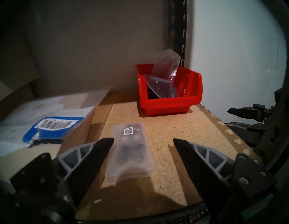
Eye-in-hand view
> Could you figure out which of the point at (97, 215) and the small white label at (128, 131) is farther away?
The small white label at (128, 131)
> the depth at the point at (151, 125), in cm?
18.1 centimetres
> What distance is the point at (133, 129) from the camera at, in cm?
16.4 centimetres
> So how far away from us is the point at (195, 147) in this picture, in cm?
8.8 centimetres
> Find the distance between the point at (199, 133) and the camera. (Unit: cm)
15.9 centimetres
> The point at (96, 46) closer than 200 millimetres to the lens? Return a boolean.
False
